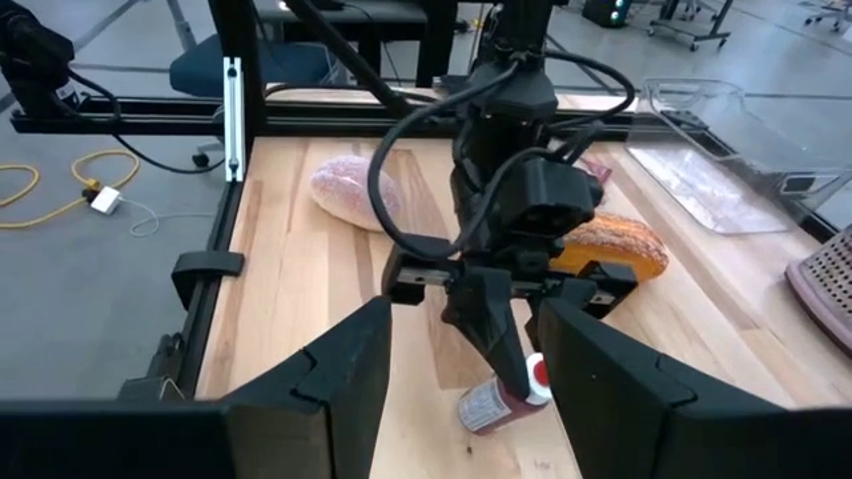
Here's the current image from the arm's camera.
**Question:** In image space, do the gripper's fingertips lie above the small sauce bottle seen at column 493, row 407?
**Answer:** Yes.

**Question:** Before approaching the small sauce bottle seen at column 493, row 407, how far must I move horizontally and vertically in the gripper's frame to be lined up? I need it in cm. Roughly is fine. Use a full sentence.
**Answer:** In the end effector's frame, pointing the fingers straight at the small sauce bottle seen at column 493, row 407 calls for a shift of 3 cm right and 14 cm down.

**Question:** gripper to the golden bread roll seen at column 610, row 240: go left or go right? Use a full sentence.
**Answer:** With the gripper as reference, the golden bread roll seen at column 610, row 240 sits to the right.

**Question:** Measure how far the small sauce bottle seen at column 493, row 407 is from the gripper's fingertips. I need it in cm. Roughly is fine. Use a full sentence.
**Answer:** The small sauce bottle seen at column 493, row 407 lies roughly 20 cm from the fingertips.

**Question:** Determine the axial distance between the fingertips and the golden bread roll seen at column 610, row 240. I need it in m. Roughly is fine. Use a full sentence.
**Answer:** In the gripper's forward direction, the gap from the tips to the golden bread roll seen at column 610, row 240 measures 0.31 m.

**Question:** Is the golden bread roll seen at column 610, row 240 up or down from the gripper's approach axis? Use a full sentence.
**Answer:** For pointing at the golden bread roll seen at column 610, row 240, the required vertical shift in the end effector's frame is down.

